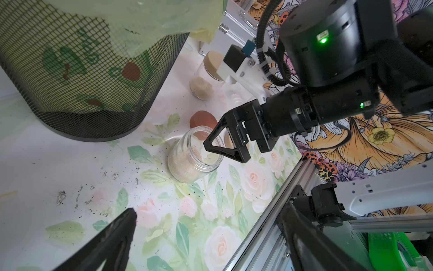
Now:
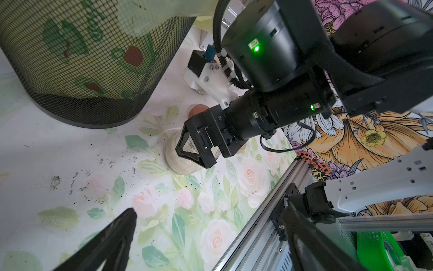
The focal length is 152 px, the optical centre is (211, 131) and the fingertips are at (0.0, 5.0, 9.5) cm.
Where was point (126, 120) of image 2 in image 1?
[128, 131]
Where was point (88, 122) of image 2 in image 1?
[91, 137]
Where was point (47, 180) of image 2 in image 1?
[53, 196]
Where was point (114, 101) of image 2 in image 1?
[115, 114]
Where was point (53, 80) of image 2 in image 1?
[55, 99]
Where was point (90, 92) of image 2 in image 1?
[92, 106]
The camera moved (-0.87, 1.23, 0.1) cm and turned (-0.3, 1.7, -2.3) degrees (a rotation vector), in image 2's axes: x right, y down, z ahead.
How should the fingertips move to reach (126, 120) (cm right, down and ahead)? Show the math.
In image 1: (128, 131)
Lens distortion: small
Without the rotation = (128, 131) rotated by (0.3, -1.7, 2.3) degrees = (122, 127)
Shift in y = 127 − 120 = 7 px, too small to triangulate
Depth ≈ 28.8 cm
Right of the camera = (x − centre x) × depth ÷ focal length = (126 − 211) × 28.8 ÷ 152 = -16.1 cm
Down from the camera = (y − centre y) × depth ÷ focal length = (120 − 131) × 28.8 ÷ 152 = -2.1 cm
From the fingertips = (right, down, depth) − fingertips = (-16.1, -2.1, 28.8) − (0.0, 5.0, 9.5) = (-16.1, -7.1, 19.3) cm
Would the fingertips close on that exact spot? no
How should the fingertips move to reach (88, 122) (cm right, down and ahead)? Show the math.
In image 1: (91, 137)
Lens distortion: small
Without the rotation = (91, 137) rotated by (0.3, -1.7, 2.3) degrees = (83, 131)
Shift in y = 131 − 122 = 9 px, too small to triangulate
Depth ≈ 25.2 cm
Right of the camera ≈ -20.5 cm
Down from the camera ≈ -1.3 cm
From the fingertips = (right, down, depth) − fingertips = (-20.5, -1.3, 25.2) − (0.0, 5.0, 9.5) = (-20.5, -6.3, 15.7) cm
Would the fingertips close on that exact spot? no
